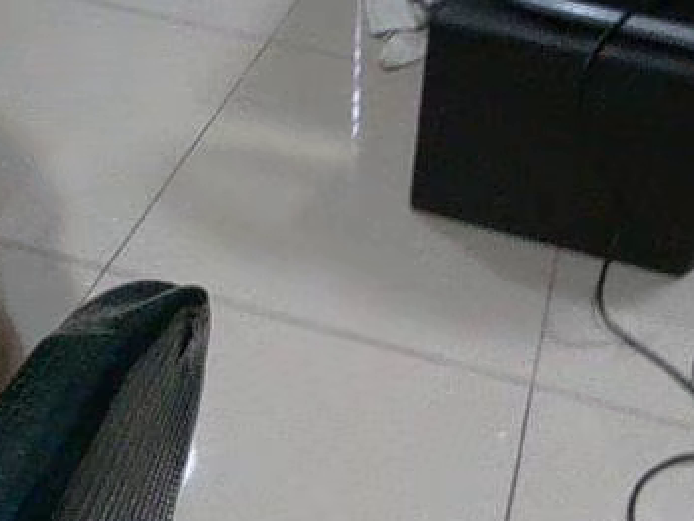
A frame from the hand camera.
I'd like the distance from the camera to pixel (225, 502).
I'd say 816 mm.

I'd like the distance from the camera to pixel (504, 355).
I'd say 912 mm.

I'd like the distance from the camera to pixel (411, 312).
I'd say 954 mm.

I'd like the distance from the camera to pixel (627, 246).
I'd say 971 mm.

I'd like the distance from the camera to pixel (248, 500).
I'd say 817 mm.

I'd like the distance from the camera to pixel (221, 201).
I'd say 1071 mm.

